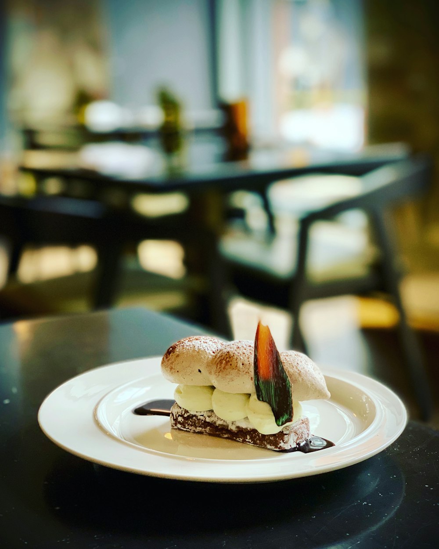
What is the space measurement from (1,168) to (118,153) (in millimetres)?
2352

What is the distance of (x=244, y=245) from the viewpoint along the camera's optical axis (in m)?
2.47

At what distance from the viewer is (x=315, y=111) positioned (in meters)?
4.90

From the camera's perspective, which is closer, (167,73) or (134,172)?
(134,172)

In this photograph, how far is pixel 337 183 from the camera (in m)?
4.53

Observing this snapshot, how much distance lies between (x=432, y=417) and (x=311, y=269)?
0.66 m

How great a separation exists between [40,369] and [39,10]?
5.92 m

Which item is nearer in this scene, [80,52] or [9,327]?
[9,327]

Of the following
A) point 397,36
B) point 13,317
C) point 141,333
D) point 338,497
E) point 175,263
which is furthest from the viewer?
point 175,263

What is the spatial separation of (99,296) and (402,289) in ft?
5.19

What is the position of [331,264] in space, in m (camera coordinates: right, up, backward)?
(0.39, 0.04, -2.31)

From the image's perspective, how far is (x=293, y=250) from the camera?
2461 mm

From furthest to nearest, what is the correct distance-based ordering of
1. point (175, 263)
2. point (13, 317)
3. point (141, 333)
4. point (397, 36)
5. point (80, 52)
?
point (80, 52)
point (175, 263)
point (397, 36)
point (13, 317)
point (141, 333)

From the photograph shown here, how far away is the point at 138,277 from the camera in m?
2.32

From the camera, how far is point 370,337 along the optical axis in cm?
329

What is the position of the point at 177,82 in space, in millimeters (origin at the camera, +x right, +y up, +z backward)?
(-413, 1868, -6465)

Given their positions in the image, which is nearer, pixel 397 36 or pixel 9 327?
pixel 9 327

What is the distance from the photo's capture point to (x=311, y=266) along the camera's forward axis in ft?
7.51

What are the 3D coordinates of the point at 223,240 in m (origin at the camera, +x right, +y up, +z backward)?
(0.01, 0.13, -2.56)

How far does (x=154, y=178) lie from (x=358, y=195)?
0.67 metres

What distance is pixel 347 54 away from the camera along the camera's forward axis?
438 centimetres

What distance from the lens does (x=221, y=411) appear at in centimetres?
58

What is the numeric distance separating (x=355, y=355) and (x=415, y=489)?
8.29 feet
